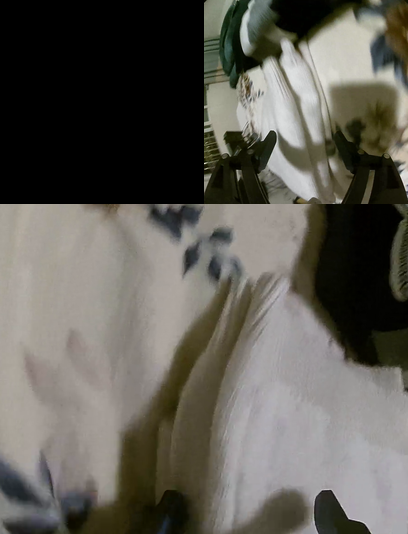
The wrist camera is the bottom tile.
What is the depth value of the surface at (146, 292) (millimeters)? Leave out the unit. 129
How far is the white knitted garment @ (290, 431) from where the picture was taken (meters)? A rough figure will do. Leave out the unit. 0.14
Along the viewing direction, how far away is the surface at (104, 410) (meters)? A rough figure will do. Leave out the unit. 0.11
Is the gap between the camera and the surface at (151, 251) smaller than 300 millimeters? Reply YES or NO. YES
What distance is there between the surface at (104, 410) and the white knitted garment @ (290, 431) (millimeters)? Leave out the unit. 91
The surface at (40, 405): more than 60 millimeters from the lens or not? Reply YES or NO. YES
